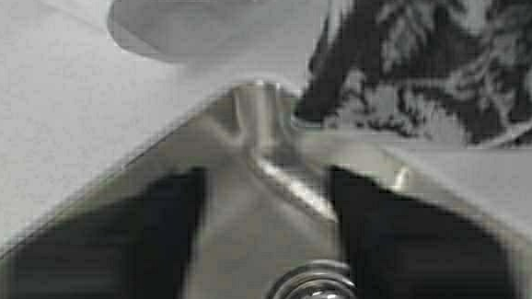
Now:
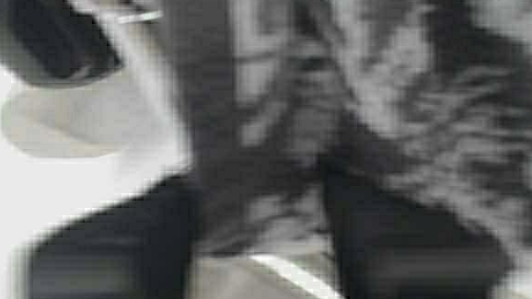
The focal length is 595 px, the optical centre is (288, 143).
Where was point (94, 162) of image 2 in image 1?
[178, 64]
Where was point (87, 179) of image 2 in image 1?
[172, 76]
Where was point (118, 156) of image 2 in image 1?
[199, 63]
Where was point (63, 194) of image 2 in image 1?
[150, 83]
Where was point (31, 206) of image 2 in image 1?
[123, 87]
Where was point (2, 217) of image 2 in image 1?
[97, 91]
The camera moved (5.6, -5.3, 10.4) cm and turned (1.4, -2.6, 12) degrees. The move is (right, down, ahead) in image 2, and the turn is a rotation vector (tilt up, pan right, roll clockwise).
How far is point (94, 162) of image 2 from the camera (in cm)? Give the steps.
Same point in image 1: (178, 64)
Lens distortion: small
With the camera's turn undone = (178, 64) rotated by (-1.4, 2.6, -12) degrees = (193, 101)
Shift in x = 193 - 94 = 99 px
Pixels from centre = 193 - 288 = -95 px
Depth = (focal length * move right - pixels from centre * move ahead) / shift = (595 * 5.6 - (-95) * 10.4) / 99 = (3332 - (-988)) / 99 = 4320 / 99 = 43.6 cm
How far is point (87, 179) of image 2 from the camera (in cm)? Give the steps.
Same point in image 1: (172, 76)
Lens distortion: small
With the camera's turn undone = (172, 76) rotated by (-1.4, 2.6, -12) degrees = (190, 114)
Shift in x = 190 - 87 = 103 px
Pixels from centre = 190 - 288 = -98 px
Depth = (focal length * move right - pixels from centre * move ahead) / shift = (595 * 5.6 - (-98) * 10.4) / 103 = (3332 - (-1019.2)) / 103 = 4351.2 / 103 = 42.2 cm
